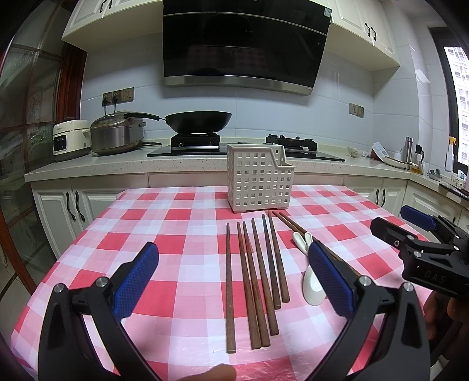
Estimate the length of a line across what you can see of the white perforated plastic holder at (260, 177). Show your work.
Physical size ≈ 15.0 cm
Opposite edges: (260, 144), (261, 210)
Size in the image = sqrt((261 - 260)^2 + (210 - 144)^2) = 66 px
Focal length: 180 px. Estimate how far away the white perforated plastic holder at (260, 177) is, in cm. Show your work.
Depth = focal length * physical size / size in the image = 180 * 15.0 / 66 = 40.9 cm
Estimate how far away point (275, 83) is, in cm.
92.2
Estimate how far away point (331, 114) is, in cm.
111.0
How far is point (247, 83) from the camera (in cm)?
91.9
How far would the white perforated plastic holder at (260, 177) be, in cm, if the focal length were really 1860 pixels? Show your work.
Depth = focal length * physical size / size in the image = 1860 * 15.0 / 66 = 422.7 cm
